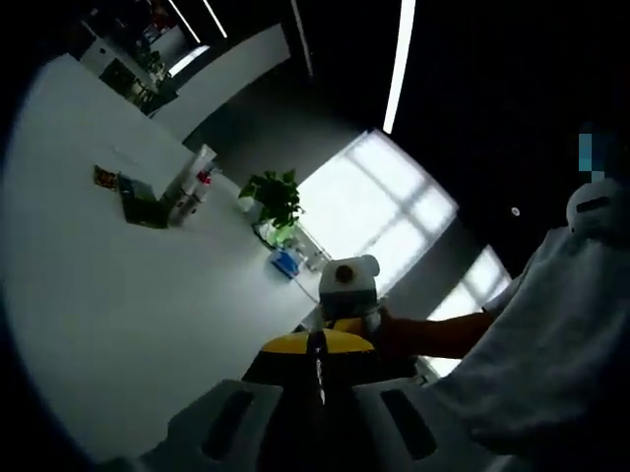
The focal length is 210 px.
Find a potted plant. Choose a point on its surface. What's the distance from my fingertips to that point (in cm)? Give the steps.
Where the fingertips would meet: pixel (314, 316), depth ~ 12.4 cm
Potted plant: pixel (277, 194), depth ~ 118.3 cm
Ahead = object depth - fingertip depth = 118.3 - 12.4 = 105.9 cm
Right of the fingertips ~ -24.1 cm
Down from the fingertips ~ -29.4 cm
Straight-line distance = sqrt(ahead**2 + right**2 + down**2) = sqrt(105.9**2 + (-24.1)**2 + (-29.4)**2) = 112.5 cm
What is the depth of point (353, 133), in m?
2.71
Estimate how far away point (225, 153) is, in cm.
278.3
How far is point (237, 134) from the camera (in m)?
2.80
